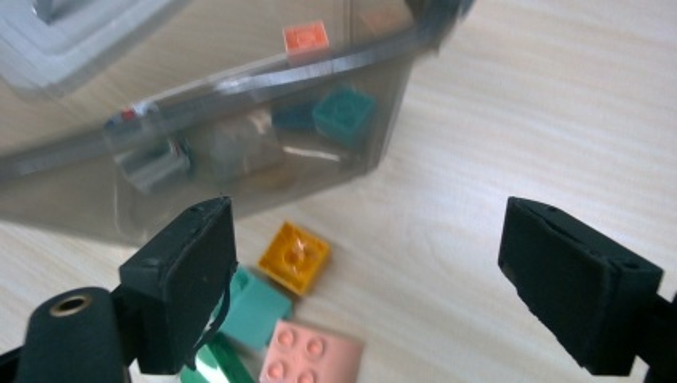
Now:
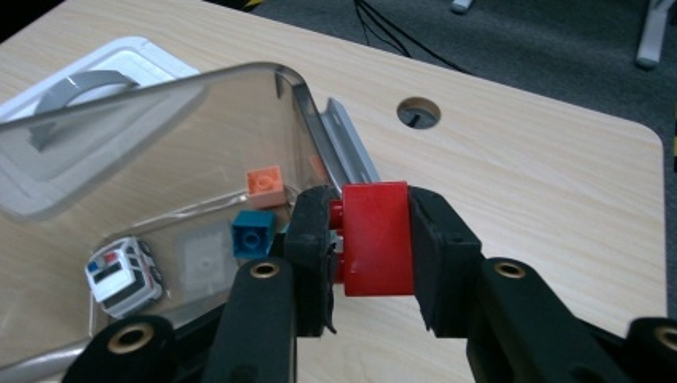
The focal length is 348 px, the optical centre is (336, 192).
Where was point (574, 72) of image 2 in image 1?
out of view
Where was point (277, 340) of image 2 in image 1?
on the gripper
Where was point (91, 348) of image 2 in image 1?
on the gripper
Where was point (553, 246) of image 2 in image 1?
[673, 115]
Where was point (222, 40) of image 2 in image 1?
out of view
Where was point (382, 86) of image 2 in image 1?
out of view
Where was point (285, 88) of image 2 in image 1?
out of view
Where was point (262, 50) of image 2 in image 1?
out of view
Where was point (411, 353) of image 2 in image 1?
[491, 233]
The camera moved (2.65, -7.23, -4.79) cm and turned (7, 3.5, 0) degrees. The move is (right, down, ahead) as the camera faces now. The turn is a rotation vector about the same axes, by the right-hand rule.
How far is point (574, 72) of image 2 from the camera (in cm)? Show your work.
Match in image 1: out of view, so can't triangulate
Depth by eye ≈ 130.6 cm
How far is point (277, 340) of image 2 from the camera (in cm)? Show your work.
Match in image 1: it moves with the camera, so can't triangulate
Depth by eye ≈ 5.4 cm
